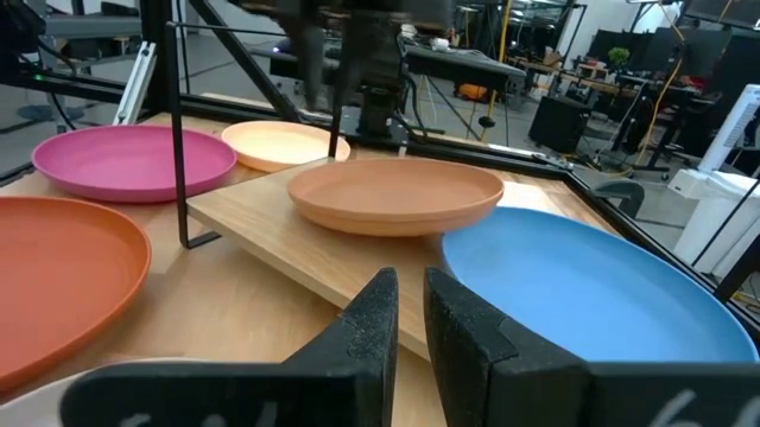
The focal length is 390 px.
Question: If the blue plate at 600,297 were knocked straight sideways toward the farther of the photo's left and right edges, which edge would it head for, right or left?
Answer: left

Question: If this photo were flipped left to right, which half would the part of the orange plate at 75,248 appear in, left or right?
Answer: right

